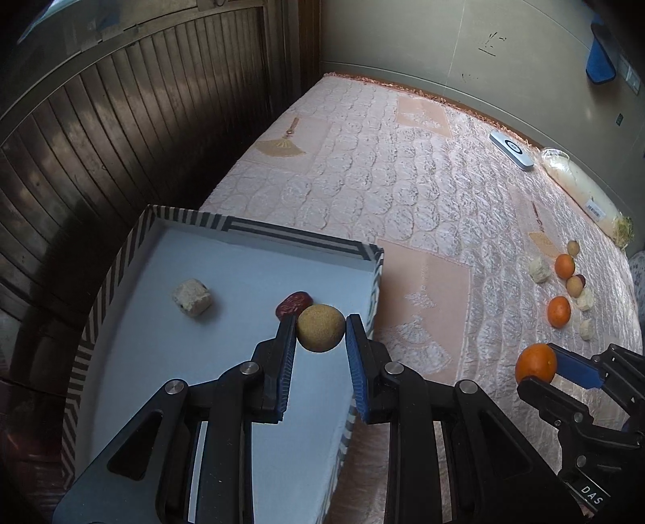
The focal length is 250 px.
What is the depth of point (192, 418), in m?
0.062
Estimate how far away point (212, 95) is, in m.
0.320
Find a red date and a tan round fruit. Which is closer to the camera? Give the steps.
Red date: at (298, 301), depth ≈ 17.7 cm
Tan round fruit: at (321, 324), depth ≈ 11.3 cm
Compare the depths: 11.3 < 17.7
Closer to the camera: tan round fruit
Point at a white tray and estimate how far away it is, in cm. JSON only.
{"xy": [137, 342], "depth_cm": 16.9}
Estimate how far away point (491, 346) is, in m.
0.175
